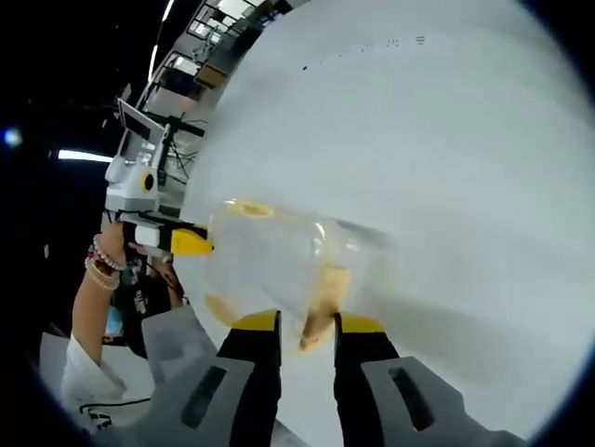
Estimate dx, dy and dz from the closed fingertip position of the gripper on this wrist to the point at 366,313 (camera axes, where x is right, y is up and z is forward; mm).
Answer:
(45, -24, 34)

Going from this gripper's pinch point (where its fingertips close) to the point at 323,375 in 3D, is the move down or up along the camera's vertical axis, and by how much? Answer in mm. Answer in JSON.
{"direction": "down", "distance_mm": 113}

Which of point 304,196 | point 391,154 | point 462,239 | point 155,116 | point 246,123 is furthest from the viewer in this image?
point 155,116

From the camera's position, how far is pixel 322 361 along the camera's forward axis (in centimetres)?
18.0

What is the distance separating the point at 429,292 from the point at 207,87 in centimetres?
531.9

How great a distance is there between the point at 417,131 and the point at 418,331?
180mm

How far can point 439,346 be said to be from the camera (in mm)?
112

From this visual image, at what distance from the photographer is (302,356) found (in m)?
0.198

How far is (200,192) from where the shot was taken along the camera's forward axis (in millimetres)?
493

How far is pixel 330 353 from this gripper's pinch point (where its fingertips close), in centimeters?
9.4

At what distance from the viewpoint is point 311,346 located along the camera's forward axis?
0.114 metres

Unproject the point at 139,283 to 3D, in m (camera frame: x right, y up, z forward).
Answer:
(-0.976, -0.335, 0.822)

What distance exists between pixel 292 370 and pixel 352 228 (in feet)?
0.632

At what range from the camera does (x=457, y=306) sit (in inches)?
4.36

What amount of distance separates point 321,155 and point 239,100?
15.93 inches

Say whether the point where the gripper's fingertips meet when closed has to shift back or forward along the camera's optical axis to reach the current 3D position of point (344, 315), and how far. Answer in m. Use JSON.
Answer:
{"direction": "back", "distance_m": 0.024}

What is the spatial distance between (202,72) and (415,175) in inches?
205.14

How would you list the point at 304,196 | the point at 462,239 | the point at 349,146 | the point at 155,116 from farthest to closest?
the point at 155,116 > the point at 304,196 > the point at 349,146 > the point at 462,239

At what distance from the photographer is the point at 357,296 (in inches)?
6.74

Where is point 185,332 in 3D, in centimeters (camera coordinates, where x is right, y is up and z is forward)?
(-30.6, -27.1, 38.2)

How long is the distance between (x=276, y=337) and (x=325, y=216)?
14.5cm

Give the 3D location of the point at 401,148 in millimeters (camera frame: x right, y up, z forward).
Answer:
(91, 74, 161)

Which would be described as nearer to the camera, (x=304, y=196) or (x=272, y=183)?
(x=304, y=196)

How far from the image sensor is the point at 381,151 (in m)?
0.174

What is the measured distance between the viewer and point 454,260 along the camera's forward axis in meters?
0.120

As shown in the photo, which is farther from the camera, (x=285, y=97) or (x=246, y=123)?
(x=246, y=123)

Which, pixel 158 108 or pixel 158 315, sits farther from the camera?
pixel 158 108
